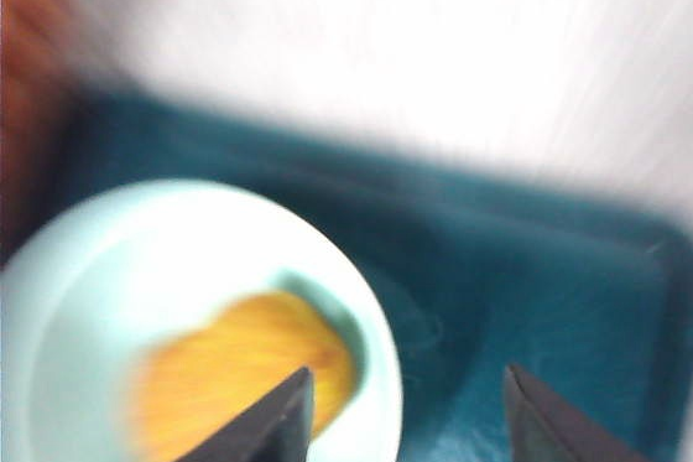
Q: Is the orange fruit beyond where the jaws end up after a 5cm advance along their pointing direction?
Options: No | Yes
A: No
Q: From the jaws, how far left or right is the orange fruit?
Options: left by 5.2cm | right by 5.2cm
A: left by 5.2cm
